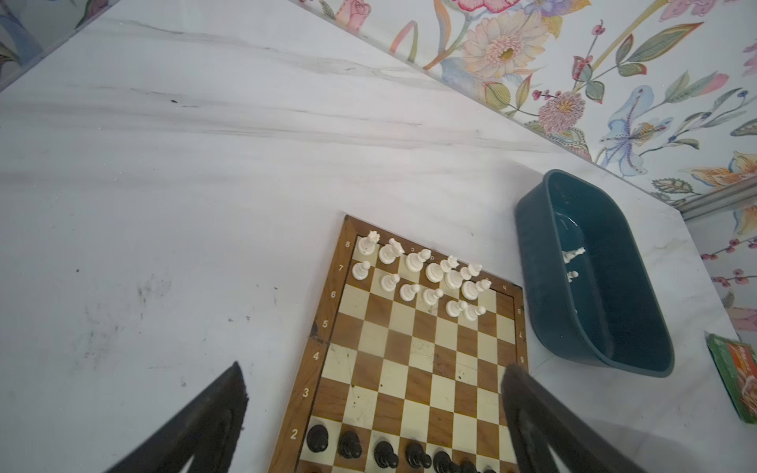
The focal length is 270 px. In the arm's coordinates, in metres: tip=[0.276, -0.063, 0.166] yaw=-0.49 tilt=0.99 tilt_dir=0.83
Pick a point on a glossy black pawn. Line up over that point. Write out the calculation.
Glossy black pawn: pixel (316, 439)
Going straight down, the gripper lands at: (309, 380)
Gap right in the picture: about 0.008 m
Gap up in the picture: about -0.036 m
Picture right, in the arm's axes = (cos(yaw), sin(yaw)) = (cos(-0.49), sin(-0.49)) = (0.882, -0.471)
Picture up, in the arm's axes = (-sin(yaw), cos(yaw)) = (0.471, 0.882)
Move = gap right * picture right + gap up * picture up = 0.008 * (0.882, -0.471) + (-0.036) * (0.471, 0.882) = (-0.010, -0.036) m
New position = tip + move = (0.276, -0.063) + (-0.010, -0.036) = (0.266, -0.099) m
Distance to move = sqrt((-0.010)^2 + (-0.036)^2) = 0.037 m
Lined up before moving (within 0.02 m)? 0.037 >= 0.02, so no
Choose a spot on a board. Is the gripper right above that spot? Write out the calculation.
Board: pixel (400, 373)
Going straight down, the gripper lands at: (309, 380)
Gap right in the picture: about 0.081 m
Gap up in the picture: about 0.005 m
Picture right, in the arm's axes = (cos(yaw), sin(yaw)) = (cos(-0.49), sin(-0.49)) = (0.882, -0.471)
Picture up, in the arm's axes = (-sin(yaw), cos(yaw)) = (0.471, 0.882)
Move = gap right * picture right + gap up * picture up = 0.081 * (0.882, -0.471) + 0.005 * (0.471, 0.882) = (0.074, -0.034) m
New position = tip + move = (0.276, -0.063) + (0.074, -0.034) = (0.350, -0.097) m
Distance to move = sqrt(0.074^2 + (-0.034)^2) = 0.081 m
Lined up (within 0.02 m)? 0.081 >= 0.02, so no
